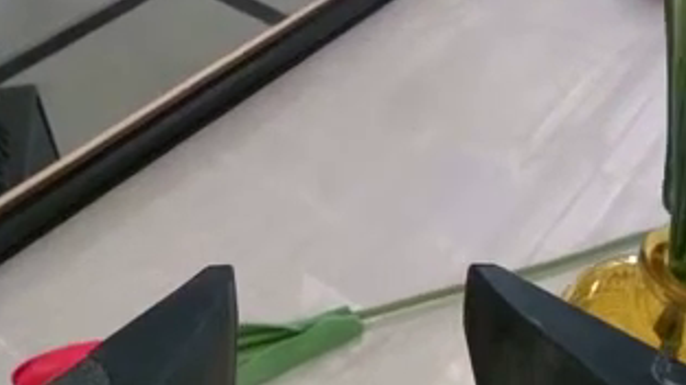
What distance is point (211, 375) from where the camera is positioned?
85 mm

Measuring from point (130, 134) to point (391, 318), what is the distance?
0.621 ft

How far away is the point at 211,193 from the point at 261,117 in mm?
71

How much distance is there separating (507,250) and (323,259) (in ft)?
0.322

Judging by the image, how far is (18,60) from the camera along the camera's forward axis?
1863 mm

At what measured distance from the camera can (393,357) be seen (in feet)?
1.113

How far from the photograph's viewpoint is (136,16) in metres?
2.013

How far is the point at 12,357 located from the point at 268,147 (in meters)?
0.186

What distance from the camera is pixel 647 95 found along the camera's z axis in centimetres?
48.2

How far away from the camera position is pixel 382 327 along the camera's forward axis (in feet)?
1.150

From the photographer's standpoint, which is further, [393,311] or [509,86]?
[509,86]

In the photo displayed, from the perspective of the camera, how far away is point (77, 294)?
1.159ft

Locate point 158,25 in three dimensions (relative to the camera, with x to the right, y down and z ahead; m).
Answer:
(-0.528, -0.479, 1.981)

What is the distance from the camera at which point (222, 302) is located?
0.299 ft

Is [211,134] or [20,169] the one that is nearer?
[211,134]

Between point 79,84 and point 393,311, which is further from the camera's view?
point 79,84

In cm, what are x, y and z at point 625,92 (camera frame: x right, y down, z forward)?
(18.5, -6.6, 48.3)
